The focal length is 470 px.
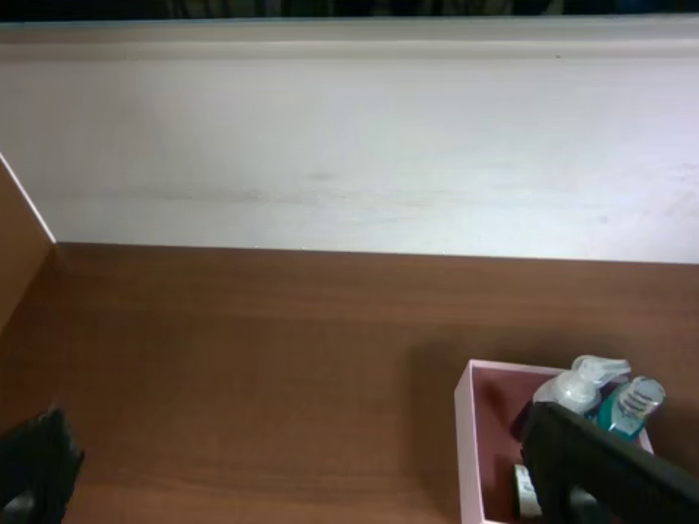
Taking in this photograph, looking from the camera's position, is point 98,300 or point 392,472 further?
point 98,300

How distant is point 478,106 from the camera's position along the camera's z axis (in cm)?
65.0

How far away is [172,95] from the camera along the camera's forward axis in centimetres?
63.9

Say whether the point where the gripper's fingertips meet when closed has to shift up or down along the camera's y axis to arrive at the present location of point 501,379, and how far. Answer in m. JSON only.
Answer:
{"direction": "down", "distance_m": 0.119}

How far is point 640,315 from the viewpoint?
80.4cm

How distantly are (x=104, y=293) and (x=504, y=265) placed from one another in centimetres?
70.6

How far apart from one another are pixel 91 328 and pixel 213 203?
0.950ft

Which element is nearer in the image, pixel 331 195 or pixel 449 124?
pixel 449 124

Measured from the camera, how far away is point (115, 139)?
27.22 inches

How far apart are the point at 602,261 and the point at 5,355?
1.022 metres

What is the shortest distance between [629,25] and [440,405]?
1.755 ft

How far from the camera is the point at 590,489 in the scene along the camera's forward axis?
80 mm

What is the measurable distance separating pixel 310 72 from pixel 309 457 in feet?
1.663

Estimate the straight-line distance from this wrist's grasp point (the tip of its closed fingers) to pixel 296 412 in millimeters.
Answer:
598

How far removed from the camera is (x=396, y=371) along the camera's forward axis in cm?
71.1

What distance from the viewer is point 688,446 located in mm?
659

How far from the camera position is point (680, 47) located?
0.595m

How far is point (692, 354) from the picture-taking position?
29.80 inches

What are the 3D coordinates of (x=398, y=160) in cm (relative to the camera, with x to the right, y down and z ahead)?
(7.1, -15.2, 72.0)

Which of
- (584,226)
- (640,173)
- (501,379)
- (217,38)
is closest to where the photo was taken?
(217,38)

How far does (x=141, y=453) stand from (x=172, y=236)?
1.291ft

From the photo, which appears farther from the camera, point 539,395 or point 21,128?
point 21,128

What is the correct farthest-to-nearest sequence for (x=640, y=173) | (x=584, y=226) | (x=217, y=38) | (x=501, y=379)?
(x=584, y=226) > (x=640, y=173) > (x=501, y=379) > (x=217, y=38)

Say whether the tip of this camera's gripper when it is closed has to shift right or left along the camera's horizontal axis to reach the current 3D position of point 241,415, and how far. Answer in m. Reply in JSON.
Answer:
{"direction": "left", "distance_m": 0.144}

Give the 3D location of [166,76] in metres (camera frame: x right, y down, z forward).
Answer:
(-0.247, -0.251, 0.617)

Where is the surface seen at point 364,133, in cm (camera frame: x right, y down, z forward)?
(2.0, -18.4, 68.2)

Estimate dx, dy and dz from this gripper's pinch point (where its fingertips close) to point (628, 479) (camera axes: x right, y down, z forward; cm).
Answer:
(4.9, -0.3, -2.4)
